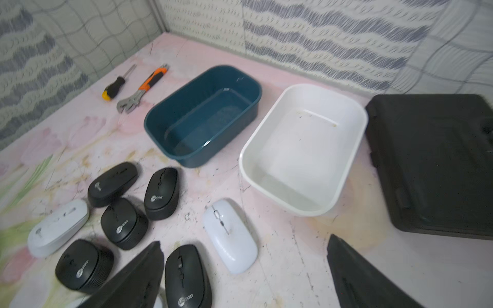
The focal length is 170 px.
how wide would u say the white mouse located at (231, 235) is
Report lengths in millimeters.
Around 58 millimeters across.
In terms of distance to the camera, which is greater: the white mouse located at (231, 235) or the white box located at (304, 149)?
That's the white box.
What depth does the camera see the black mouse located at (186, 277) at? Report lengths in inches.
Around 9.9 inches.
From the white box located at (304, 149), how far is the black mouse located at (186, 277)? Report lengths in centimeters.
Around 29.4 centimeters.
